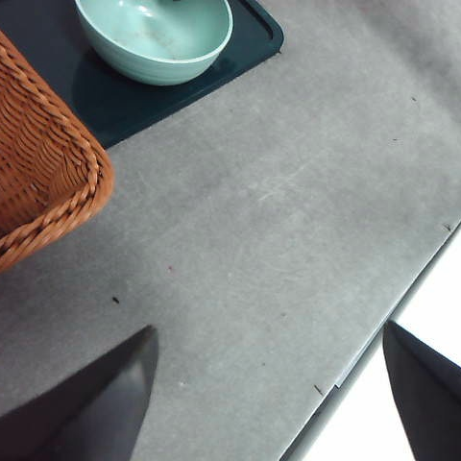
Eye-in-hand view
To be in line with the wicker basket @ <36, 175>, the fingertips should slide 16 centimeters left.
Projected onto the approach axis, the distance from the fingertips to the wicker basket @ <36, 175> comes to 19 centimeters.
